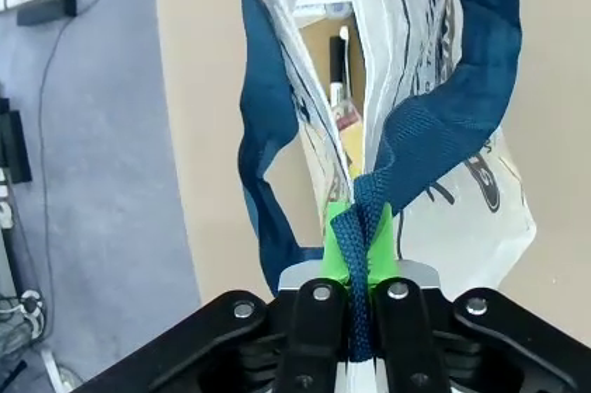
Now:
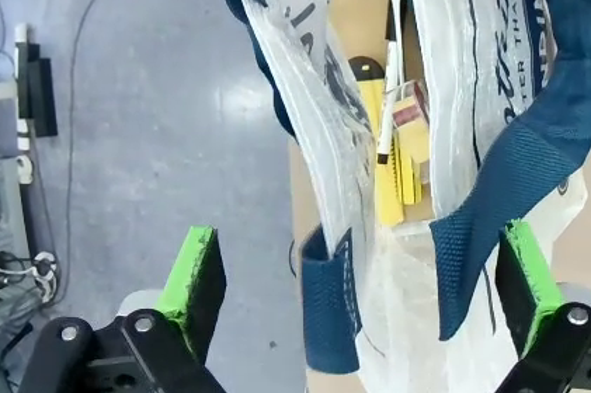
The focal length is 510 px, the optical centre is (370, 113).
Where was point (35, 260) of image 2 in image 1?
[22, 298]
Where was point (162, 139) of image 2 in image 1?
[123, 176]
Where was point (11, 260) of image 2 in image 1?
[0, 299]
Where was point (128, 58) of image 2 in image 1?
[87, 104]
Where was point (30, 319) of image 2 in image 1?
[22, 355]
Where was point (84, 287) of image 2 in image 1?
[69, 320]
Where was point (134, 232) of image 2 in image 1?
[107, 264]
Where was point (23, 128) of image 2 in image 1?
[0, 177]
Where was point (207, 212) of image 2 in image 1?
[171, 240]
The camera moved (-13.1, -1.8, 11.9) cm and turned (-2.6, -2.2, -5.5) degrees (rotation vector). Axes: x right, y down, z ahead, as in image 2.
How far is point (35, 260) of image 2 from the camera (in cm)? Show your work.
Same point in image 1: (22, 298)
Lens distortion: too large to triangulate
Estimated depth ≈ 152.9 cm
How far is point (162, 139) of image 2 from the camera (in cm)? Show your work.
Same point in image 1: (123, 176)
Lens distortion: too large to triangulate
Estimated depth ≈ 139.2 cm
